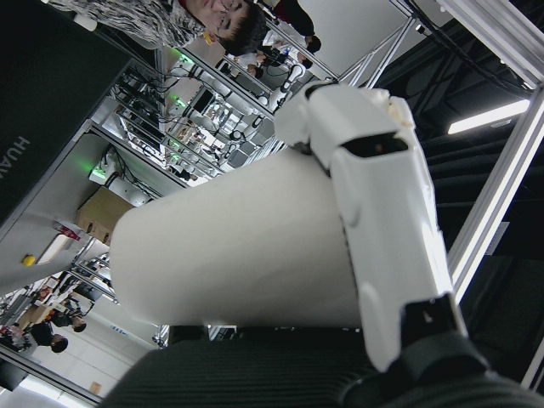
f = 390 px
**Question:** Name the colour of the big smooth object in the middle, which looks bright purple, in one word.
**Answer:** White

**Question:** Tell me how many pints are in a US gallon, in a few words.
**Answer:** Eight pints

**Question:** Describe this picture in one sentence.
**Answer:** A tilted wide-angle view from a gripper shows a large, smooth white object up close, with a workshop of metal frames, robot arms and several people behind it.

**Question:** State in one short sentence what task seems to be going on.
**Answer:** A gripper seems to be holding or handling a smooth white object.

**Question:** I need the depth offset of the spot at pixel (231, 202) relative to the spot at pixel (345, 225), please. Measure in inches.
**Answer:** About 1.0 inches

